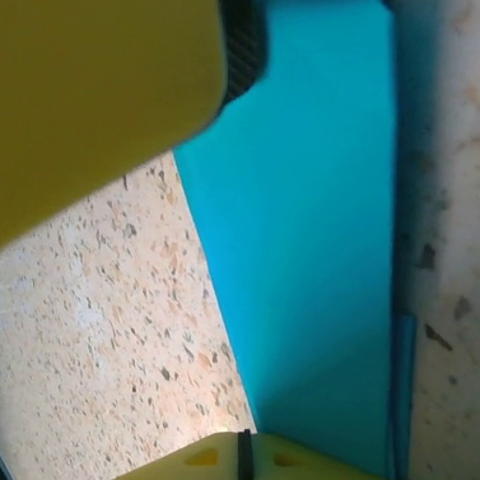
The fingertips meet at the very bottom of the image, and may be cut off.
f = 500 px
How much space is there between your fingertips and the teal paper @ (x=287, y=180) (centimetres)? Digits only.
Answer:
5.3
